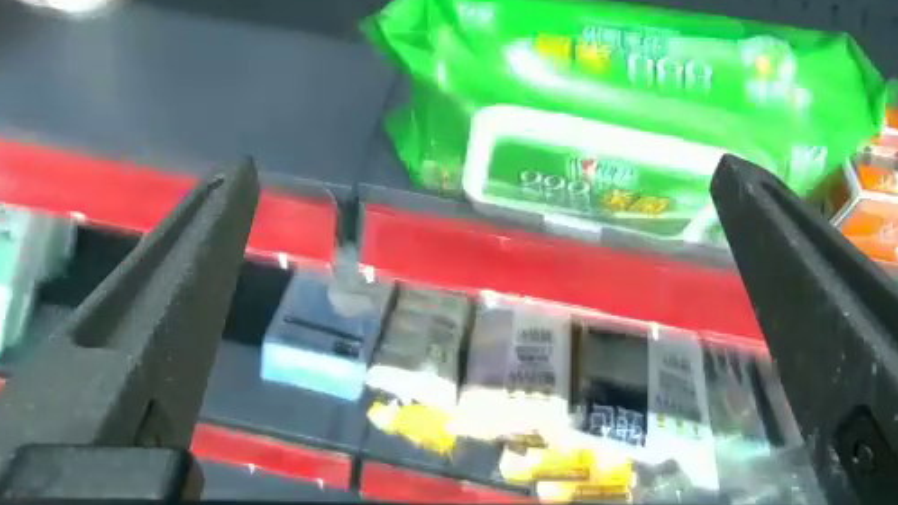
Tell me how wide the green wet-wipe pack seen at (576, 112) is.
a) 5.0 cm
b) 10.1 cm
b
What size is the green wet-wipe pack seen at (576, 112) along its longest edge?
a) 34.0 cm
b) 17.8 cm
b
